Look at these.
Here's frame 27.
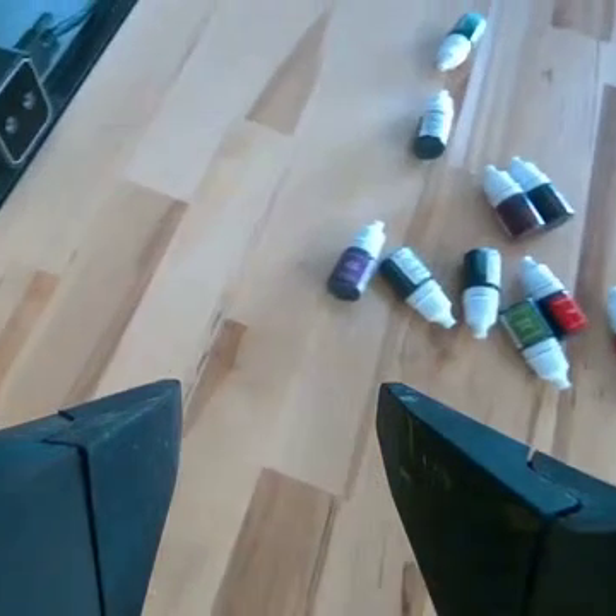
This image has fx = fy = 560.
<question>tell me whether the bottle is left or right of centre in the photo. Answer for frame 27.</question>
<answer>Right.</answer>
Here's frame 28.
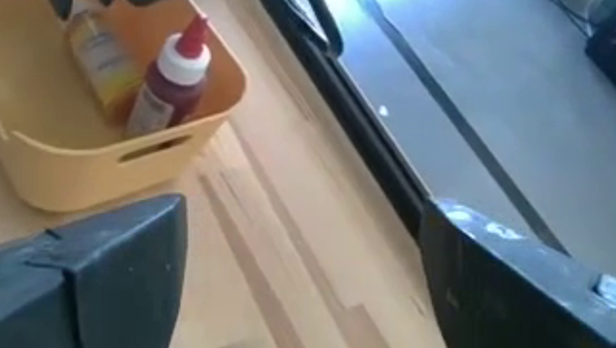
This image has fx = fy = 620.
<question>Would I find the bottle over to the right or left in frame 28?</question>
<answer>Left.</answer>
